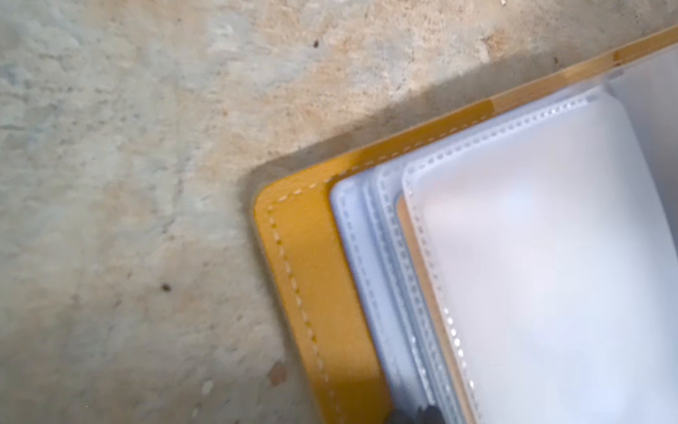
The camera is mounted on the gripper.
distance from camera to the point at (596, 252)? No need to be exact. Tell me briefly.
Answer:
Somewhere near 10 centimeters.
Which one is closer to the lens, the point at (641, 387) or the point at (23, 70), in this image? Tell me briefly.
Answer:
The point at (23, 70), by the look of it.
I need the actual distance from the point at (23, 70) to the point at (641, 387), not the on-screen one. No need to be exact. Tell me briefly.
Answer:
Looks like 13 centimeters.
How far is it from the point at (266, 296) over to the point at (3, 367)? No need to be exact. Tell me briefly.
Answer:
Just about 4 centimeters.
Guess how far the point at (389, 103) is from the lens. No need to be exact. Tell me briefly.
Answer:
I'd estimate 11 centimeters.
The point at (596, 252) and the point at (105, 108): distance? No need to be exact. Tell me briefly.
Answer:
About 10 centimeters.
